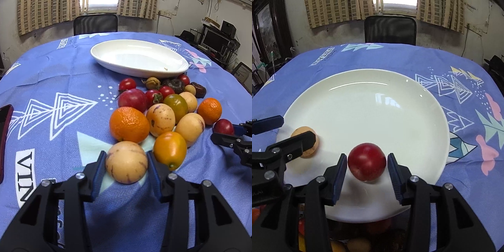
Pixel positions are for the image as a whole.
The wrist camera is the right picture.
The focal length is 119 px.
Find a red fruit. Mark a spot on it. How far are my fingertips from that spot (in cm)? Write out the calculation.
Where the fingertips would meet: at (369, 159), depth ≈ 12.9 cm
Red fruit: at (366, 162), depth ≈ 10.8 cm
Ahead = object depth - fingertip depth = 10.8 - 12.9 = -2.1 cm
Right of the fingertips ≈ -0.2 cm
Down from the fingertips ≈ -0.3 cm
Distance = √(ahead² + right² + down²) = √((-2.1)² + (-0.2)² + (-0.3)²) = 2.1 cm
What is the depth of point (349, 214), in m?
0.089
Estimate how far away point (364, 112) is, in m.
0.196
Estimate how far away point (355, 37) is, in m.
0.979
